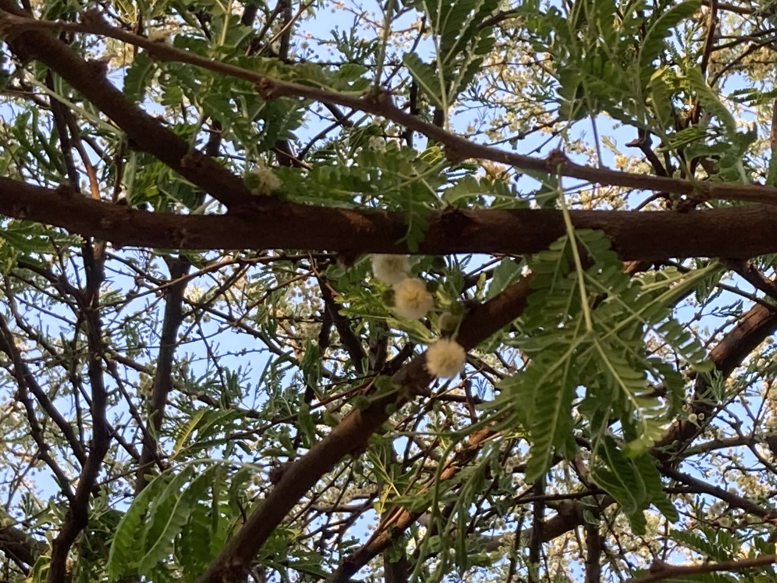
- Roughly how far is the white flower cluster at (417, 309) from the fern-like foliage at (599, 365) in the actual scene?
1. 1.7 centimeters 2. 3.6 centimeters 3. 16.5 centimeters 4. 7.8 centimeters
- 4
- Does the fern-like foliage at (599, 365) fit in 20 centimeters of space side to side?
1. Yes 2. No
- 1
- What size is the white flower cluster at (417, 309) along its longest edge?
1. 1.6 centimeters 2. 3.0 centimeters 3. 5.4 centimeters
- 3
